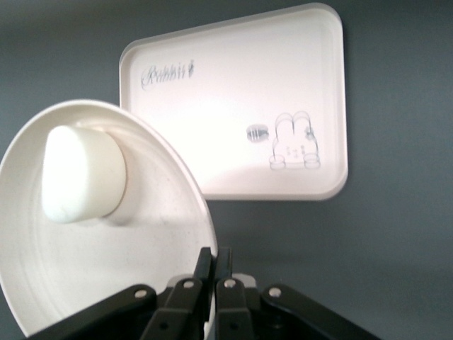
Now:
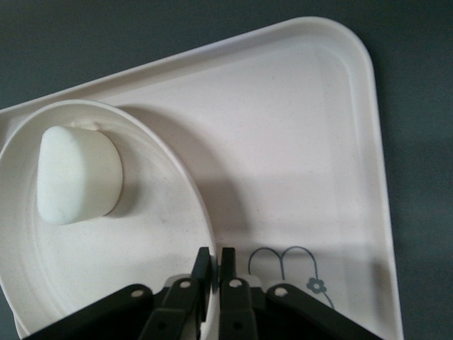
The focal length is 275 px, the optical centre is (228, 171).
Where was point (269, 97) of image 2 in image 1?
[292, 48]
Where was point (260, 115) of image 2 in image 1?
[287, 56]
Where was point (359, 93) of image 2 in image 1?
[332, 47]
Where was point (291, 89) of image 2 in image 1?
[303, 45]
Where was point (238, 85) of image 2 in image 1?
[278, 42]
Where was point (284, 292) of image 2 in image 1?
on the gripper
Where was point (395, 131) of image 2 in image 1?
[347, 64]
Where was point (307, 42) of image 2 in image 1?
[312, 25]
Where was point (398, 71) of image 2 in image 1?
[349, 39]
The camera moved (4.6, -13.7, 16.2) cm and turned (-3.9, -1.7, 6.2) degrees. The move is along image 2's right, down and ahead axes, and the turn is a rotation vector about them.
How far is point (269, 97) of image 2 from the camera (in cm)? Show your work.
In image 1: (292, 48)
Lens distortion: small
Corrected for the turn = (292, 48) rotated by (3.9, 1.7, -6.2) degrees = (288, 17)
Parallax in y = 17 - 97 = -80 px
Pixels from centre = 17 - 171 = -154 px
Depth = (focal length * move down - pixels from centre * move ahead) / parallax = (275 * (-13.7) - (-154) * 16.2) / (-80) = (-3767.5 - (-2494.8)) / (-80) = -1272.7 / (-80) = 15.9 cm
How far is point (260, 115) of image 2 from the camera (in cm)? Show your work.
In image 1: (287, 56)
Lens distortion: small
Corrected for the turn = (287, 56) rotated by (3.9, 1.7, -6.2) degrees = (283, 26)
Parallax in y = 26 - 115 = -89 px
Pixels from centre = 26 - 171 = -145 px
Depth = (focal length * move down - pixels from centre * move ahead) / parallax = (275 * (-13.7) - (-145) * 16.2) / (-89) = (-3767.5 - (-2349)) / (-89) = -1418.5 / (-89) = 15.9 cm
